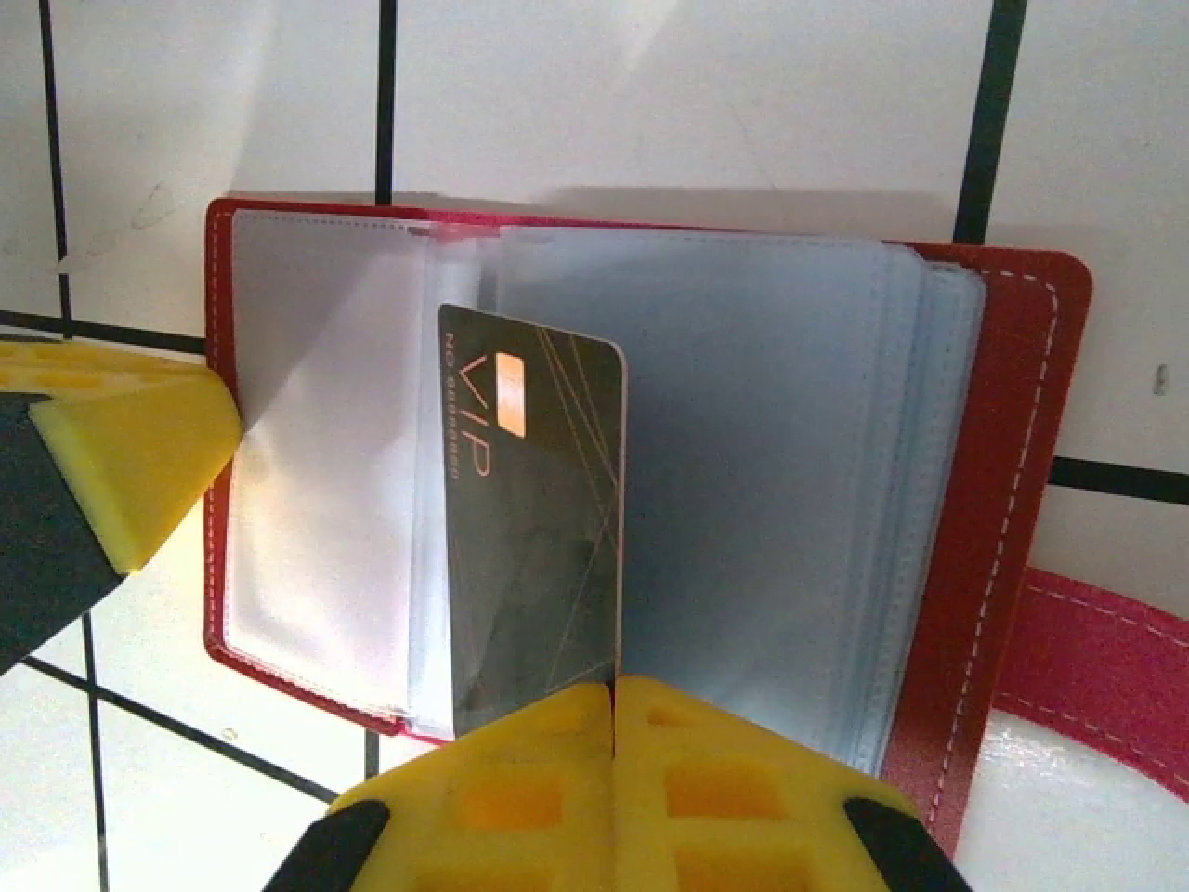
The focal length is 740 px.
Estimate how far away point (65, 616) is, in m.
0.127
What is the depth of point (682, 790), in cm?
7.1
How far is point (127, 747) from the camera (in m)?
0.200
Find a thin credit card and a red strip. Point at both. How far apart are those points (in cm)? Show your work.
Thin credit card: pixel (534, 398), depth ≈ 9.8 cm
Red strip: pixel (1097, 664), depth ≈ 9.6 cm
Difference across the image ≈ 8.2 cm
Depth difference = 9.8 − 9.6 = 0.2 cm
Distance = √(difference across the image² + depth difference²) = √(8.2² + 0.2²) = 8.2 cm
